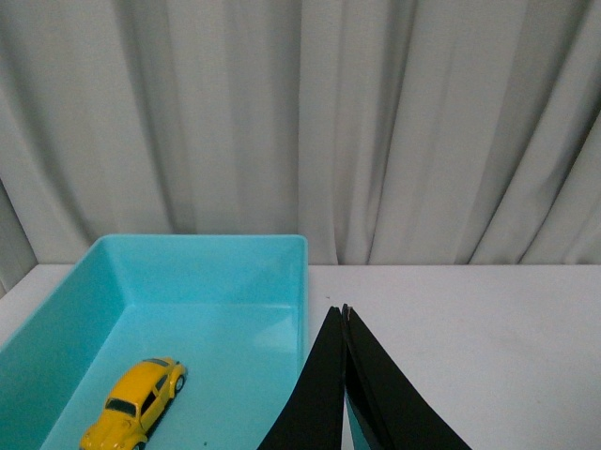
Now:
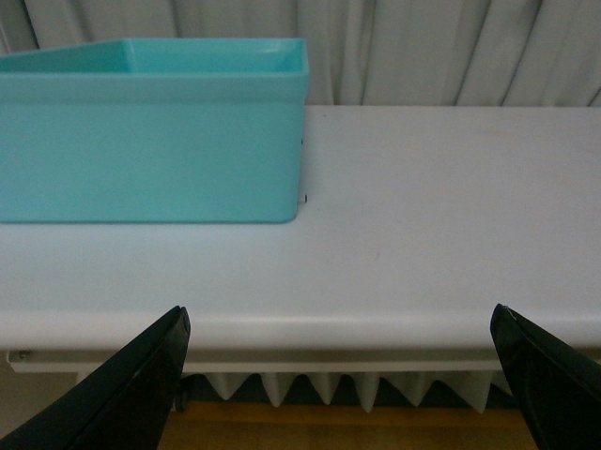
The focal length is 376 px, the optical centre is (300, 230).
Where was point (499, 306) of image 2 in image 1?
on the gripper
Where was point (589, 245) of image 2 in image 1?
out of view
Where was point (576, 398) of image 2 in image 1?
on the gripper
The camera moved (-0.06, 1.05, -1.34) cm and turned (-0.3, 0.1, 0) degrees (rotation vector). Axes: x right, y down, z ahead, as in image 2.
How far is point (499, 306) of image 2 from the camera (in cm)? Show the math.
In image 1: it moves with the camera, so can't triangulate
Depth ≈ 9.9 cm
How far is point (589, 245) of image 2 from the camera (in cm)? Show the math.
In image 1: out of view, so can't triangulate
Depth ≈ 30.8 cm
